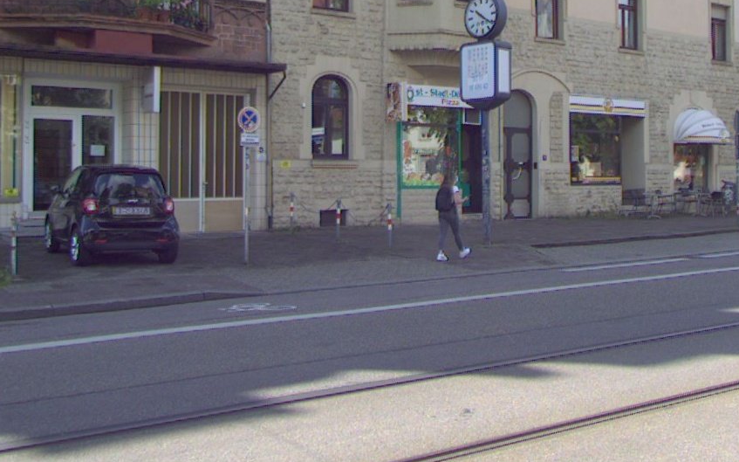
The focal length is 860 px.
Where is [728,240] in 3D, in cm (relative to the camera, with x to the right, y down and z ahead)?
(831, 19, 2017)

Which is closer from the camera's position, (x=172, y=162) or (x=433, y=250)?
(x=433, y=250)

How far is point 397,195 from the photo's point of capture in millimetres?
22032

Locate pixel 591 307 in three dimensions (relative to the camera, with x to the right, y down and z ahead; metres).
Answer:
(2.45, 0.79, 9.62)

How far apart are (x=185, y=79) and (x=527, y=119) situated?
10.7 meters

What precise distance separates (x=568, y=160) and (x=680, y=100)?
5.05 metres

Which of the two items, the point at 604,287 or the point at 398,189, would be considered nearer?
the point at 604,287

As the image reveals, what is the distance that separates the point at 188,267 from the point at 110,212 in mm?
1596

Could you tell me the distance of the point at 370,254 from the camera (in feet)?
50.4

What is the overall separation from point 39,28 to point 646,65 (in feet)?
63.4

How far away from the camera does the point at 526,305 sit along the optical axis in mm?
9767

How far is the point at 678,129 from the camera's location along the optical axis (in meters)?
28.6

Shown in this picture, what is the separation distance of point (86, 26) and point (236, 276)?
22.8 feet

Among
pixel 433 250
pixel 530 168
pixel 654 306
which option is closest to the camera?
pixel 654 306

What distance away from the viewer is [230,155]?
1969 centimetres

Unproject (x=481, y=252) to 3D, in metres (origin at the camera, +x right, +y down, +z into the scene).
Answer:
(2.09, 0.38, 16.31)

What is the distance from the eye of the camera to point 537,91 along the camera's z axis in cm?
2508

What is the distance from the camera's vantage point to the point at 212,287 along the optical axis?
11665mm

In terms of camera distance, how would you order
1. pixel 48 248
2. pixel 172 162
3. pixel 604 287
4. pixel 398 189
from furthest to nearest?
pixel 398 189
pixel 172 162
pixel 48 248
pixel 604 287

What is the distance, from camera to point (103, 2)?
1740cm

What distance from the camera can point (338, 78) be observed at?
21.2 m

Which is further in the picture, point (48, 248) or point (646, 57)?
point (646, 57)

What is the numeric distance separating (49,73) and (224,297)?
29.6ft
